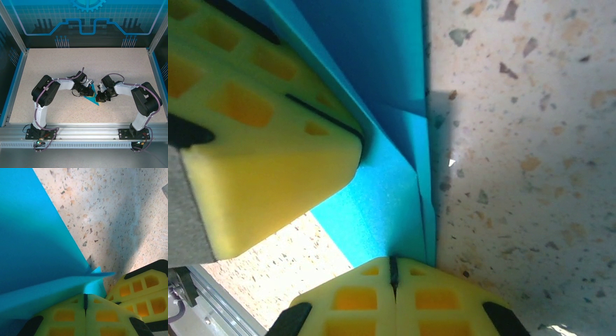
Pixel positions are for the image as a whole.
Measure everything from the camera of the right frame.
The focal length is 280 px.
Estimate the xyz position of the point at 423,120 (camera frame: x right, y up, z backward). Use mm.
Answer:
(7, 12, -65)

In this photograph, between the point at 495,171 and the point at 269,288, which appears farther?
the point at 269,288

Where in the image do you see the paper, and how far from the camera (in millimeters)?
(378, 105), 70 millimeters

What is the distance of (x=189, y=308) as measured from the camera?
394mm

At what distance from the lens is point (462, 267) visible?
0.255ft

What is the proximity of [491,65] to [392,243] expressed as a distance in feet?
0.194

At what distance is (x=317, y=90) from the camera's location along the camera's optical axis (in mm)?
71

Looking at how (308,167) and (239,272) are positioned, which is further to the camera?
(239,272)

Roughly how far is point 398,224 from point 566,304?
0.151 ft

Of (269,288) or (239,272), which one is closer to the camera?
(269,288)

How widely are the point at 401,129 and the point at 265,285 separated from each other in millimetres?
168

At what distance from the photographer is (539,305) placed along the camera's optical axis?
0.223 ft

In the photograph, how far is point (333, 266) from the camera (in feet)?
0.392

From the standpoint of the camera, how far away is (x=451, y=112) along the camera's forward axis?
0.204ft

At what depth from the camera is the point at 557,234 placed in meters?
0.059

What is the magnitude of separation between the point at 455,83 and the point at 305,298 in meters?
0.061

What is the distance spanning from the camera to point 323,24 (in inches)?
2.70

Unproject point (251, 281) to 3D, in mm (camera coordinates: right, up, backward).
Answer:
(-103, -80, -196)
